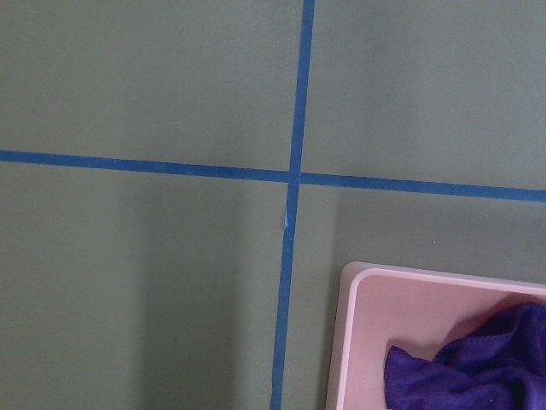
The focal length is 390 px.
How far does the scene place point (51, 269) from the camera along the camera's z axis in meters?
0.361

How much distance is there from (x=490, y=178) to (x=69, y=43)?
0.398 m

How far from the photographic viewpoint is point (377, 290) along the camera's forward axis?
1.140ft

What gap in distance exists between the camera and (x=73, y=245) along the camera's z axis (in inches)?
14.18

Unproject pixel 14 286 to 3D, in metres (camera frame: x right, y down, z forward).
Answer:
(-0.239, 0.076, 0.362)

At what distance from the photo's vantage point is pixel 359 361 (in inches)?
13.70

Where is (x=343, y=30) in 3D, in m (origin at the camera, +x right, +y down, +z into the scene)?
(0.062, -0.155, 0.352)

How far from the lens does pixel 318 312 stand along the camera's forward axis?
1.157ft

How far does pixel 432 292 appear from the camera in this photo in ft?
1.134

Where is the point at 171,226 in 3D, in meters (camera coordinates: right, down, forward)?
(-0.092, 0.021, 0.357)

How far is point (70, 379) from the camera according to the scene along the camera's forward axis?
0.359m

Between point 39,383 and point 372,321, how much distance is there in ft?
1.011

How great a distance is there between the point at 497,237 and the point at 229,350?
259mm

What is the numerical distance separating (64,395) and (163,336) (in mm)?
107

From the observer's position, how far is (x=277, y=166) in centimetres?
35.4

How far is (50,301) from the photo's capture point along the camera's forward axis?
1.183 feet

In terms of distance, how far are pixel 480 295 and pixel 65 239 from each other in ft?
1.229

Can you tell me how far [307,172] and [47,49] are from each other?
0.264 m
